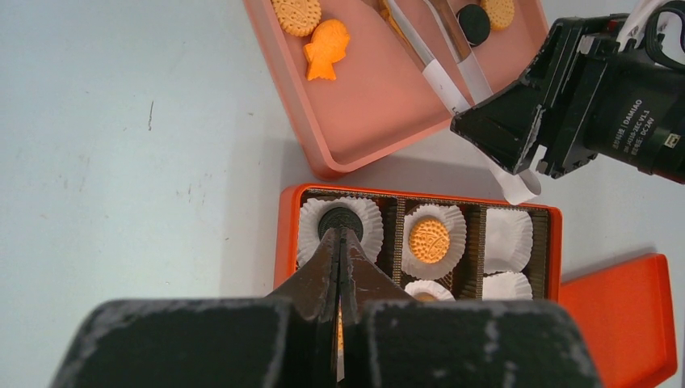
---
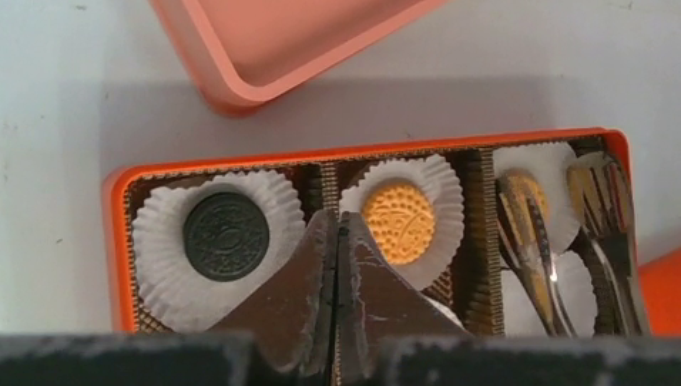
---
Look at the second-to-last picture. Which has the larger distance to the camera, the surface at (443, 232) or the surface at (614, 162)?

The surface at (614, 162).

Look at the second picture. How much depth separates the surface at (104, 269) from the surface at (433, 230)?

7.0 cm.

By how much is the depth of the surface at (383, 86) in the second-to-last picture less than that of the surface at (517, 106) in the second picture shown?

6.5 cm.

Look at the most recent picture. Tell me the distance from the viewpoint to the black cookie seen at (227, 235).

32.4 cm.

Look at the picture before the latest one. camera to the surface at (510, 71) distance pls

43.3 cm.

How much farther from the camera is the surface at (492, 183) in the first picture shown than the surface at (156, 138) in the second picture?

11.4 cm.

